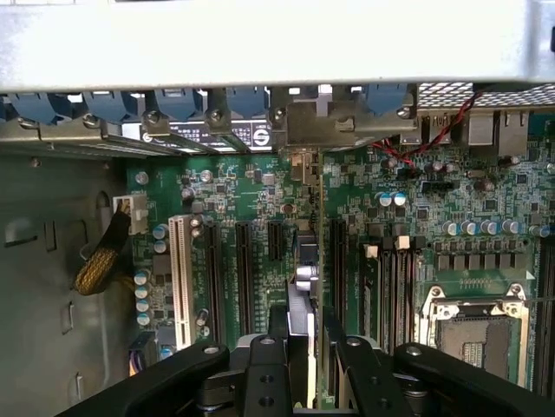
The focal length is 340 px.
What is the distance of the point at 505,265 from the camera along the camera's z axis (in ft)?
0.729

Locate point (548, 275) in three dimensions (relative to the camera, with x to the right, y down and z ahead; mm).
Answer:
(183, 43, 228)

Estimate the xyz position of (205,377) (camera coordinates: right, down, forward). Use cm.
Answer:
(-2.0, 4.6, 9.5)

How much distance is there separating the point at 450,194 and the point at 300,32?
193mm

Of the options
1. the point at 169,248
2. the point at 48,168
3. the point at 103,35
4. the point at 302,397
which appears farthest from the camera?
the point at 169,248

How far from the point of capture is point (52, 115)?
99mm

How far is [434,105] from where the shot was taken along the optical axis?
0.178m

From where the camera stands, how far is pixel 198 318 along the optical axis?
22.2 cm

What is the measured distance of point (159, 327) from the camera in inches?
8.93

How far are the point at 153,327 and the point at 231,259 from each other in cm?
7.2

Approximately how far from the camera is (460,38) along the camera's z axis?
6.8 centimetres

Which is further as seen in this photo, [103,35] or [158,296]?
[158,296]

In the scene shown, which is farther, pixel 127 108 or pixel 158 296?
pixel 158 296

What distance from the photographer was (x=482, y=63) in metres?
0.069

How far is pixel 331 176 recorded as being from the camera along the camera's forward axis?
0.729 feet

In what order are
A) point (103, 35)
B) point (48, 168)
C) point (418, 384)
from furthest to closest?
point (48, 168) > point (418, 384) > point (103, 35)

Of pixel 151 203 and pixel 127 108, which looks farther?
pixel 151 203

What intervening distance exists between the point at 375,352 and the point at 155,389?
2.56 inches

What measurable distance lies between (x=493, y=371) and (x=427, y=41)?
0.831ft

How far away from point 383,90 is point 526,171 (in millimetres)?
186

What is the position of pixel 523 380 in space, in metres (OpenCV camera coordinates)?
(0.173, 0.118, 0.238)

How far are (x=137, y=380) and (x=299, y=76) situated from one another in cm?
8.1

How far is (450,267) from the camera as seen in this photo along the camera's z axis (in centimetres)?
22.5
